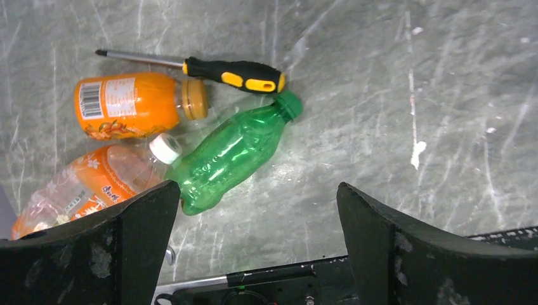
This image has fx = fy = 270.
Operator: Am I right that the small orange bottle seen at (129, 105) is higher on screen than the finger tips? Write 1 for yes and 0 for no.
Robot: 1
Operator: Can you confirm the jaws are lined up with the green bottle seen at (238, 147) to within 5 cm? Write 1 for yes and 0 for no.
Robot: 0
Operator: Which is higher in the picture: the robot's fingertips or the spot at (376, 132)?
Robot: the spot at (376, 132)
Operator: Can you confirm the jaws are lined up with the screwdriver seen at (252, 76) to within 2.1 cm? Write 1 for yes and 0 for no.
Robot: 0
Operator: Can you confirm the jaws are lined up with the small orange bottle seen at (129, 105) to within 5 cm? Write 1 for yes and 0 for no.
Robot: 0
